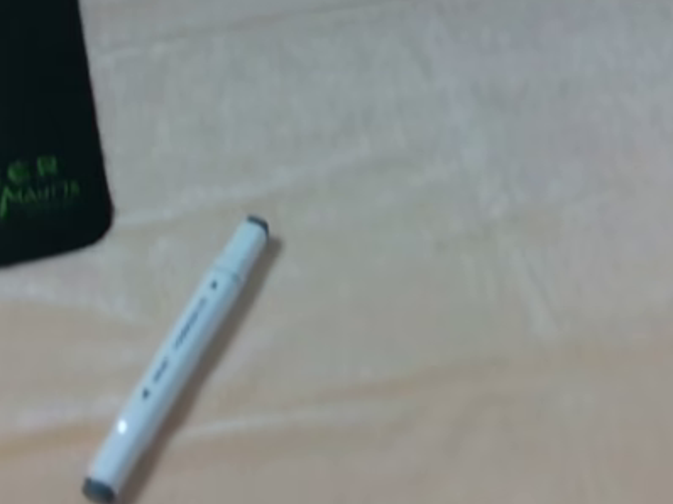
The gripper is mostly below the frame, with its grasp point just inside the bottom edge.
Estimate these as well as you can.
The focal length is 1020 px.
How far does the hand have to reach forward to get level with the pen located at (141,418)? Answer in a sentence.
The approach depth from the fingertips to the pen located at (141,418) is about 25.6 cm.
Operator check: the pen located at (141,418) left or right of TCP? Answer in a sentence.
In this image, the pen located at (141,418) sits on the gripper's left.
